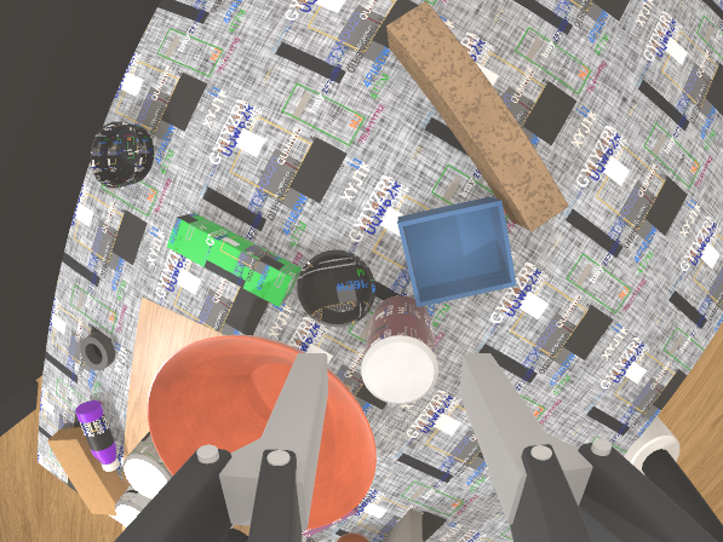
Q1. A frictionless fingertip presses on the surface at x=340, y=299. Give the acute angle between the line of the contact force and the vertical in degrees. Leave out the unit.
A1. 0

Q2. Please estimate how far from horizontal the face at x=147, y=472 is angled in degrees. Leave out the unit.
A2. 0

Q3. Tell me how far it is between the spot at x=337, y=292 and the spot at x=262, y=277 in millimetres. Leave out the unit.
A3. 83

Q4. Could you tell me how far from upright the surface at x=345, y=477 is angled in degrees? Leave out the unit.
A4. 32

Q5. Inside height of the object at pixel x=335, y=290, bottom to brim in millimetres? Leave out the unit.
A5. 25

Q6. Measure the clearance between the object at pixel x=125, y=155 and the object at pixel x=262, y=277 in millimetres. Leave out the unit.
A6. 77

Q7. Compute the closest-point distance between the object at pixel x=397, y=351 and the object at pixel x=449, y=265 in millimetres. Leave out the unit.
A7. 6

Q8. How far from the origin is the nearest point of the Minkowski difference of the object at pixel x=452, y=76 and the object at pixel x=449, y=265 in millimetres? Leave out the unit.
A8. 5

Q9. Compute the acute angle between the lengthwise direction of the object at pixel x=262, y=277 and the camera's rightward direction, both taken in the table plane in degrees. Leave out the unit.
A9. 27

